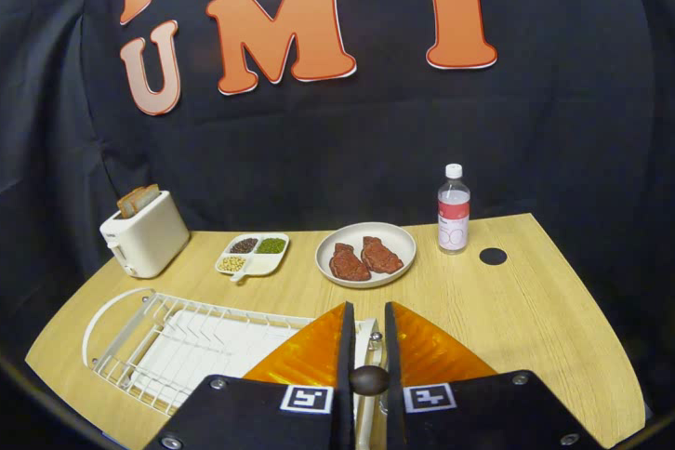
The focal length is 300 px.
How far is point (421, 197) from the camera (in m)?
0.700
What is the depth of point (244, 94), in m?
0.652
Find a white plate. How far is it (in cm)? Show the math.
Location: (397, 240)
Edges: (316, 255), (414, 255)
Apparent size = 414 - 316 = 98 px
True size ≈ 18.6 cm
Depth = focal length * true size / apparent size = 300 * 18.6 / 98 = 56.9 cm
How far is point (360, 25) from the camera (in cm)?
54.5
